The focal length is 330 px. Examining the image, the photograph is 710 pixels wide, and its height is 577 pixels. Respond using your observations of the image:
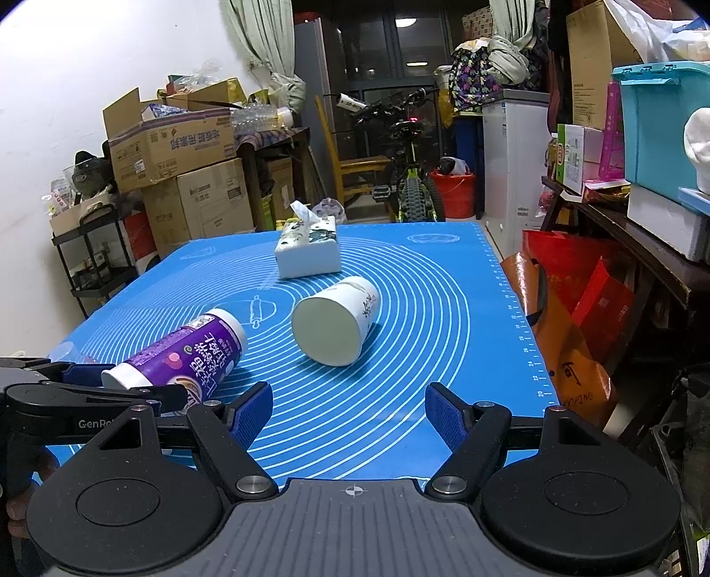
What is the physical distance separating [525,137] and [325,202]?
4.029 feet

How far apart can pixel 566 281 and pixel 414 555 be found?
1064 mm

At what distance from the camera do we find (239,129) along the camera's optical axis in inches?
48.73

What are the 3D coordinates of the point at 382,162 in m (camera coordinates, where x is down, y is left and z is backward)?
(-0.987, -0.194, -2.014)

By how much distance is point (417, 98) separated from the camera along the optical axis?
1.352m

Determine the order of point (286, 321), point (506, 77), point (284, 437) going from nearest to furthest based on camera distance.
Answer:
point (284, 437), point (286, 321), point (506, 77)

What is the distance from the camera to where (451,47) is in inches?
88.02

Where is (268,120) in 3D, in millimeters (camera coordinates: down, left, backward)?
(-922, 403, -1364)

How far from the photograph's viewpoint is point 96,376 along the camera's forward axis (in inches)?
8.34

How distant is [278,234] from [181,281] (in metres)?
0.236

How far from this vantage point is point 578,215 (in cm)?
98.2

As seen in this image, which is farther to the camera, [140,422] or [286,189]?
[286,189]

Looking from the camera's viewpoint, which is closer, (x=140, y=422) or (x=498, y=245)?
(x=140, y=422)

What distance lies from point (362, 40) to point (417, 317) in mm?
3284

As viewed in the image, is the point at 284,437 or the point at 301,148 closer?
the point at 284,437

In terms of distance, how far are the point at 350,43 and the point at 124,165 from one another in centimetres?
260.0

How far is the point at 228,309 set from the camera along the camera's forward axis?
1.372 feet

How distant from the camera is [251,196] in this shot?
142.9 cm

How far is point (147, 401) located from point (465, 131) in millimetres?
2311

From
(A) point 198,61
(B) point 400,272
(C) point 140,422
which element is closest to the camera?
(C) point 140,422

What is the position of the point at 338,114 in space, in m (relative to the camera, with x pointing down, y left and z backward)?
(-1.654, 0.115, -2.415)

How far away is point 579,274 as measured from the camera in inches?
33.20

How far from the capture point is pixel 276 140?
1449 millimetres
